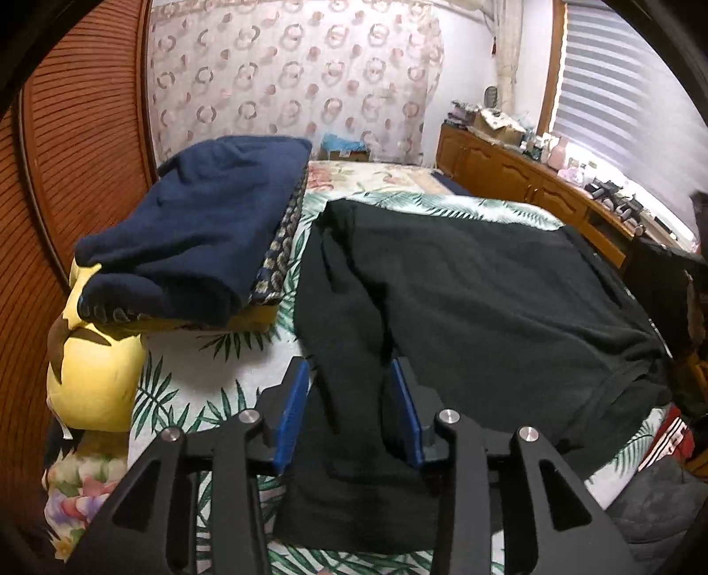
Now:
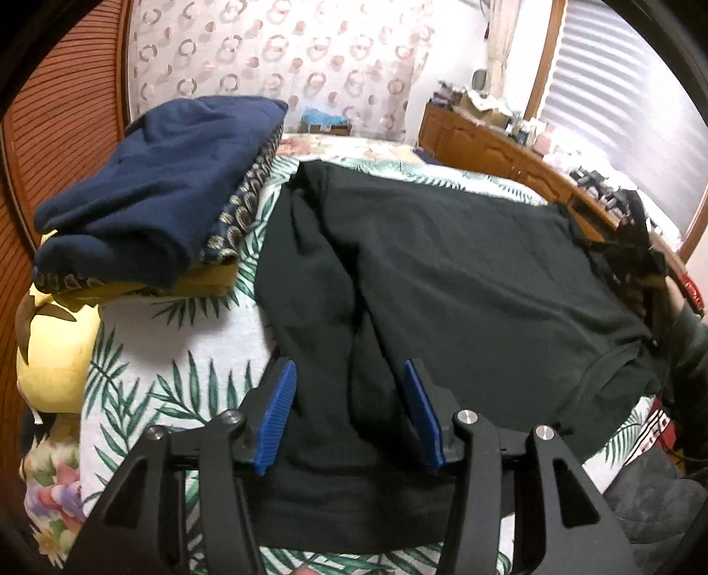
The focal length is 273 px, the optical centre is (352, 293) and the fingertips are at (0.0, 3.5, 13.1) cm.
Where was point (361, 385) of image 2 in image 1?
[387, 407]
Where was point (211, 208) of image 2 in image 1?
[256, 256]
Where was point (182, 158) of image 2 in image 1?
[221, 205]
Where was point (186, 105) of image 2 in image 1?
[217, 148]
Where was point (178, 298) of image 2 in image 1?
[223, 332]
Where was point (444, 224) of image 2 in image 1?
[462, 255]
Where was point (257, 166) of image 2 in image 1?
[290, 209]
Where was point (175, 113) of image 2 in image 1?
[208, 156]
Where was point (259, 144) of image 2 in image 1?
[290, 190]
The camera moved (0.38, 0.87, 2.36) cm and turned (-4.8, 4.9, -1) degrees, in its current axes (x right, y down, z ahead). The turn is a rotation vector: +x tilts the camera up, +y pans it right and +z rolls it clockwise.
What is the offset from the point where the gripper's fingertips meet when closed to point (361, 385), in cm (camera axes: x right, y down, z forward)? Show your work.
Same point in image 1: (387, 407)
Lens distortion: small
With the camera's turn undone = (387, 407) rotated by (4.8, -4.9, 1) degrees = (361, 381)
Disparity in y = 381 - 385 = -4 px, too small to triangulate
Estimated depth ≈ 12.7 cm
Right of the camera ≈ 0.5 cm
Down from the camera ≈ 4.5 cm
From the fingertips = (right, down, depth) - fingertips = (0.5, 4.5, 12.7) - (0.0, 3.5, 13.1) = (0.5, 1.0, -0.4) cm
Between the fingers? yes
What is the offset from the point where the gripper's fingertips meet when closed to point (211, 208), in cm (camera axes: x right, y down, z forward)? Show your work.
Same point in image 1: (256, 256)
Lens distortion: too large to triangulate
Estimated depth ≈ 12.8 cm
Right of the camera ≈ -7.6 cm
Down from the camera ≈ -4.6 cm
From the fingertips = (right, down, depth) - fingertips = (-7.6, -4.6, 12.8) - (0.0, 3.5, 13.1) = (-7.6, -8.1, -0.3) cm
Between the fingers? no
